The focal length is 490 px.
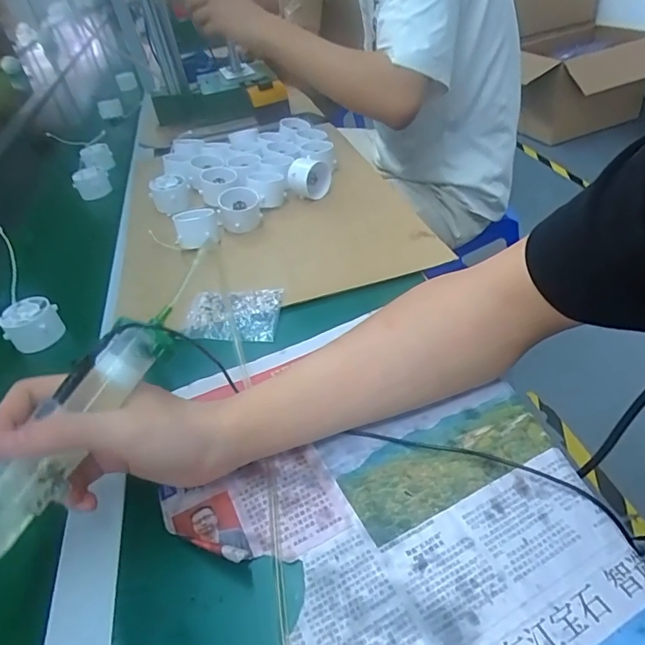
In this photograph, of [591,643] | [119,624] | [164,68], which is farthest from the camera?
[164,68]

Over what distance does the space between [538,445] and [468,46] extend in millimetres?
773

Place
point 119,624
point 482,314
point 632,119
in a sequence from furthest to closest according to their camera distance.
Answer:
point 632,119 > point 482,314 > point 119,624

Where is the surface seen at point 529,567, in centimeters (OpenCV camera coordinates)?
(11.9, 14.1, 28.2)

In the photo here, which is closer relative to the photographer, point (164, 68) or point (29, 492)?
point (29, 492)

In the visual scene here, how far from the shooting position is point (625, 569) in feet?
0.90

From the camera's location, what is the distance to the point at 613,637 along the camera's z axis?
251 mm

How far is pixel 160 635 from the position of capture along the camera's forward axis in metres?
0.28

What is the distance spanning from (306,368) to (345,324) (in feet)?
0.42

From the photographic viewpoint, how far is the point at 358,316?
47.3 cm

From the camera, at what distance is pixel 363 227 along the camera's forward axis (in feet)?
2.12

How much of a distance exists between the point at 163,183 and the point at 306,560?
561 millimetres

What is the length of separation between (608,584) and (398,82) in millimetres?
729

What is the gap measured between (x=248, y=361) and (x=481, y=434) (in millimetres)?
209

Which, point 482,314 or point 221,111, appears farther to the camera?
point 221,111

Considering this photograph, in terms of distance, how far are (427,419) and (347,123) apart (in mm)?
1178

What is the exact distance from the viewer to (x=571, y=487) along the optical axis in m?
0.32

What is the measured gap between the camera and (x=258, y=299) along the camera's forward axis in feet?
1.66

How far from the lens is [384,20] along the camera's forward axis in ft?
2.50

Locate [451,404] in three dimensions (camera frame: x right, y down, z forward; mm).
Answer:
(100, 64, 380)

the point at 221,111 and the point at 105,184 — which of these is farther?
the point at 221,111

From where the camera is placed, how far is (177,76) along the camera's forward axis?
3.674ft

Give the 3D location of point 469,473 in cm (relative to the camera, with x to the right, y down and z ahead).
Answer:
(10.0, 10.2, 33.3)
